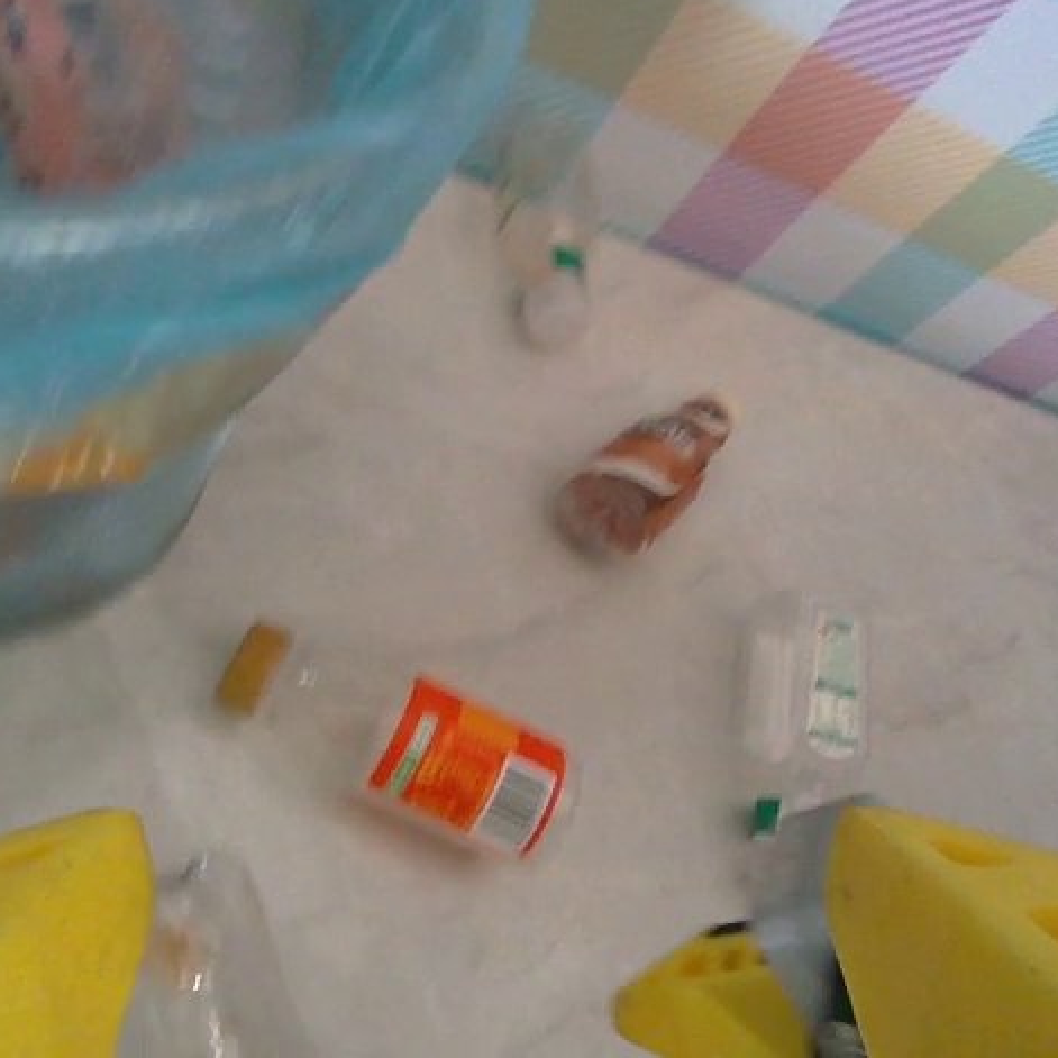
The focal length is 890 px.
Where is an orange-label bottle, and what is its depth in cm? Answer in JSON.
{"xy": [468, 767], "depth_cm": 36.5}
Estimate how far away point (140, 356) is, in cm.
16.9
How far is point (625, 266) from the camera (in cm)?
64.4
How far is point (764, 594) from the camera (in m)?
0.564
